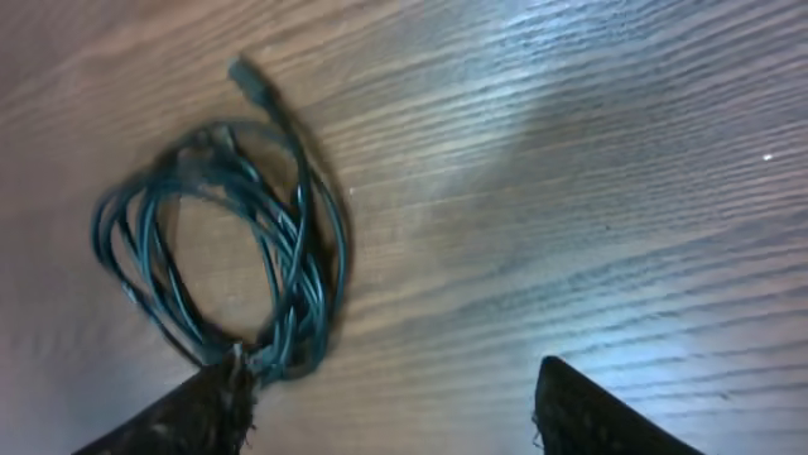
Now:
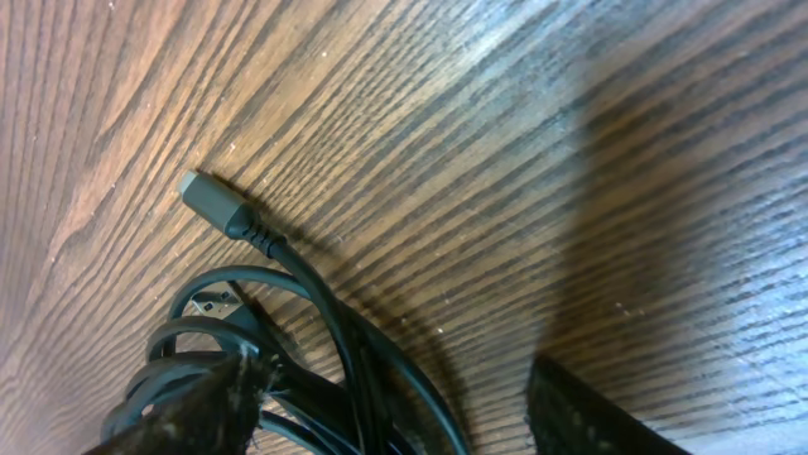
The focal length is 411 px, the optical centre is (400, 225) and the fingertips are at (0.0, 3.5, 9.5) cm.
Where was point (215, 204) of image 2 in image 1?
[249, 81]
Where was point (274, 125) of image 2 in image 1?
[300, 48]
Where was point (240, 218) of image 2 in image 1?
[263, 94]
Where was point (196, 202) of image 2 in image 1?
[237, 77]
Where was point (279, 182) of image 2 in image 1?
[290, 81]
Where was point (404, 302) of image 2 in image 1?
[338, 170]
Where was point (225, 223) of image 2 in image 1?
[253, 95]
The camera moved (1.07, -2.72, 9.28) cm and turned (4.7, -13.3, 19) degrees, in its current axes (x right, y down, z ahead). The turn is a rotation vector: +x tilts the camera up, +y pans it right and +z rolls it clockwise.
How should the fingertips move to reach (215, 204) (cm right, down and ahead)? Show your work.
Match in image 1: (249, 81)
Lens distortion: small
With the camera's turn undone = (249, 81) rotated by (-4.7, 13.3, -19) degrees = (321, 162)
Shift in x = 321 − 215 = 106 px
Pixels from centre = 321 − 400 = -79 px
Depth = (focal length × move right − pixels from centre × move ahead) / shift = (411 × 1.07 − (-79) × 9.28) / 106 = (439.77 − (-733.12)) / 106 = 1172.89 / 106 = 11.1 cm
Right of the camera = (x − centre x) × depth / focal length = (215 − 400) × 11.1 / 411 = -5.0 cm
Down from the camera = (y − centre y) × depth / focal length = (204 − 225) × 11.1 / 411 = -0.6 cm
From the fingertips = (right, down, depth) − fingertips = (-5.0, -0.6, 11.1) − (0.0, 3.5, 9.5) = (-5.0, -4.1, 1.6) cm
Between the fingers? no
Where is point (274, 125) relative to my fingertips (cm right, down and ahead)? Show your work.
Match in image 1: (300, 48)
Lens distortion: small
With the camera's turn undone = (300, 48) rotated by (-4.7, 13.3, -19) degrees = (354, 116)
Shift in x = 354 − 274 = 80 px
Pixels from centre = 354 − 400 = -46 px
Depth = (focal length × move right − pixels from centre × move ahead) / shift = (411 × 1.07 − (-46) × 9.28) / 80 = (439.77 − (-426.88)) / 80 = 866.65 / 80 = 10.8 cm
Right of the camera = (x − centre x) × depth / focal length = (274 − 400) × 10.8 / 411 = -3.3 cm
Down from the camera = (y − centre y) × depth / focal length = (125 − 225) × 10.8 / 411 = -2.6 cm
From the fingertips = (right, down, depth) − fingertips = (-3.3, -2.6, 10.8) − (0.0, 3.5, 9.5) = (-3.3, -6.1, 1.3) cm
Between the fingers? no
